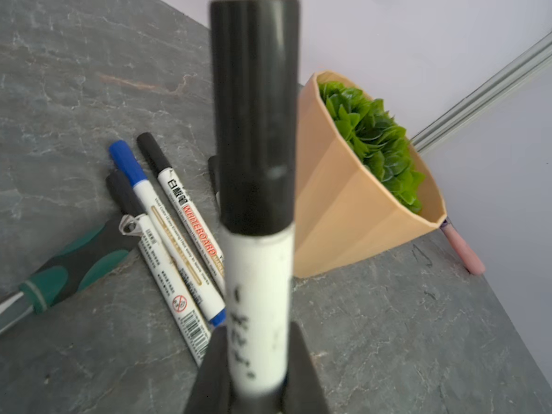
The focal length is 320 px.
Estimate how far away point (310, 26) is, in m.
0.527
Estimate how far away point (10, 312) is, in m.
0.143
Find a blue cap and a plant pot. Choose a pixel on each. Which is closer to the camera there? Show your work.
Blue cap: pixel (121, 154), depth ≈ 22.8 cm
Plant pot: pixel (352, 220), depth ≈ 20.1 cm
Depths: 20.1 < 22.8
Answer: plant pot
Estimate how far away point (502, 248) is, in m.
0.622
